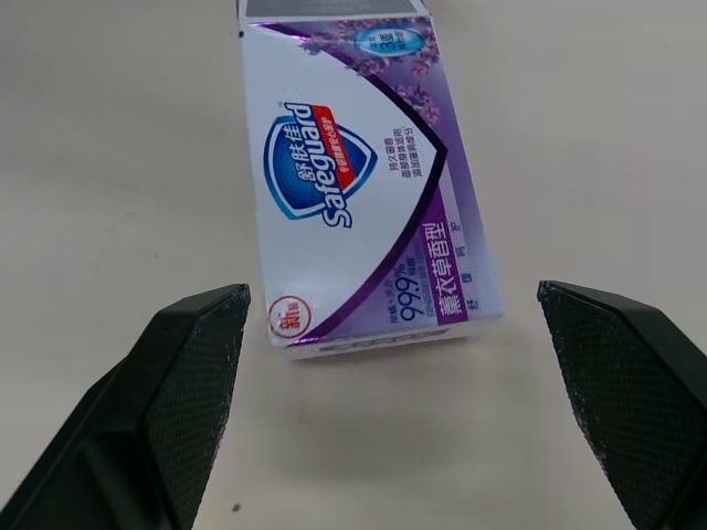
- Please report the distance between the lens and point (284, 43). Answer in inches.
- 5.0 in
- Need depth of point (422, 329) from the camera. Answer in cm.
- 10.6 cm
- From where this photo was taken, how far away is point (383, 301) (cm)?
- 10.7 cm
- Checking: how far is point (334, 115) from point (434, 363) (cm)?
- 7.7 cm
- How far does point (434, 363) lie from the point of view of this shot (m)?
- 0.126 m
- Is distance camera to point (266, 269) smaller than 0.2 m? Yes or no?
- yes
